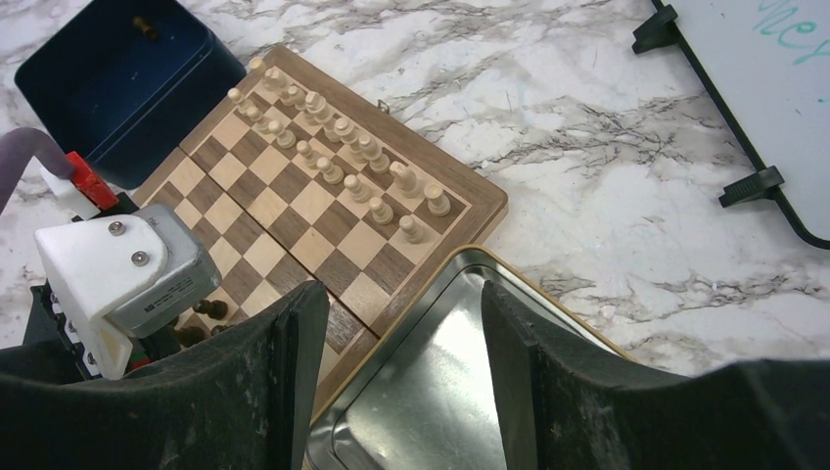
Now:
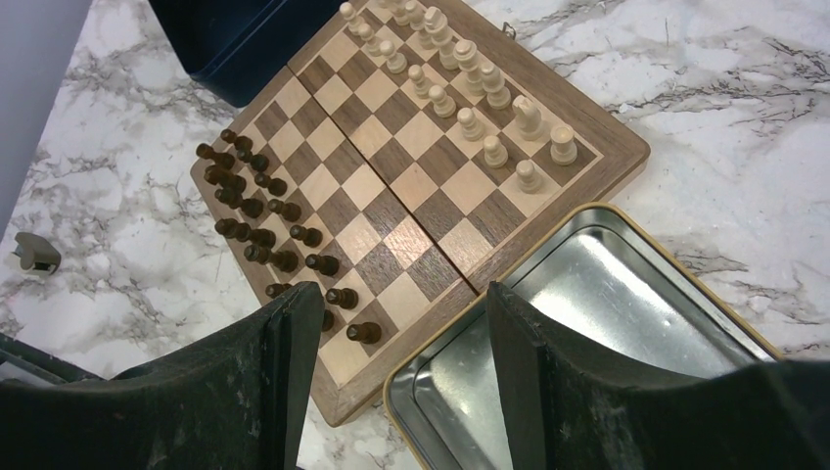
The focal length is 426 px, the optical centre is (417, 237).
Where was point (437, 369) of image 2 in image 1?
[353, 419]
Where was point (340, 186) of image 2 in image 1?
[241, 256]
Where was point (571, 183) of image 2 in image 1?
[448, 231]
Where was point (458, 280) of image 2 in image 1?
[362, 330]
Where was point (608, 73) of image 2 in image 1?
[469, 136]
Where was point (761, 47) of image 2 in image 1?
[577, 111]
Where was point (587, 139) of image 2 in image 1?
[457, 192]
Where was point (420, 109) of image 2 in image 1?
[311, 178]
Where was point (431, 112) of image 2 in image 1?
[321, 180]
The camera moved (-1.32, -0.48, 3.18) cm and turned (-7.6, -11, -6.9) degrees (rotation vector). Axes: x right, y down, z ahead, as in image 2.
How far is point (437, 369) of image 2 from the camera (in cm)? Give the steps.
Same point in image 1: (353, 419)
Lens distortion: small
With the camera's turn undone = (353, 419) rotated by (7.6, 11, 6.9) degrees = (419, 350)
Disparity in y = 350 - 369 = -19 px
Pixels from centre = 350 - 237 = 113 px
Depth = (focal length * move down - pixels from centre * move ahead) / disparity = (426 * (-0.48) - 113 * 3.18) / (-19) = (-204.48 - 359.34) / (-19) = -563.82 / (-19) = 29.7 cm
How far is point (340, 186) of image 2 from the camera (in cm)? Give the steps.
Same point in image 1: (241, 256)
Lens distortion: small
With the camera's turn undone = (241, 256) rotated by (7.6, 11, 6.9) degrees = (332, 184)
Disparity in x = 332 - 340 = -8 px, too small to triangulate
Depth by eye: about 34.4 cm
